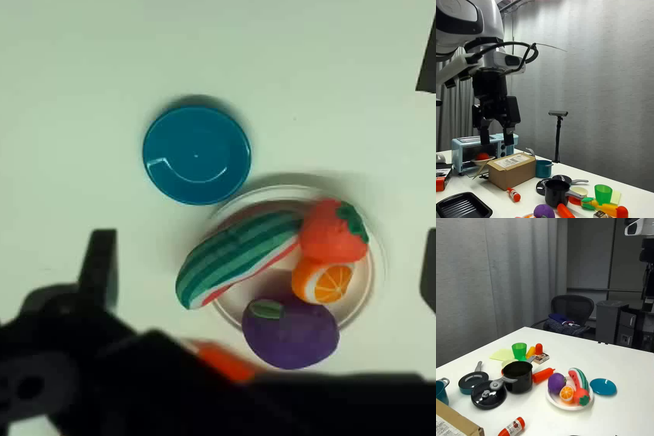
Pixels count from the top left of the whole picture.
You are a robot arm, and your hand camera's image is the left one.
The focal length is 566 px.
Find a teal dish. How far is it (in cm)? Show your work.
Pixel: (197, 156)
Opposite edges: (142, 155), (250, 155)
Span in pixels = 250 − 142 = 108 px
Physical span ≈ 10.1 cm
Depth = focal length × physical span ÷ span in pixels = 566 × 10.1 ÷ 108 = 52.9 cm
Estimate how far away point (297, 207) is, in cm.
52.1
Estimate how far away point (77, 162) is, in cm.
55.2
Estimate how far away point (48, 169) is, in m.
0.560
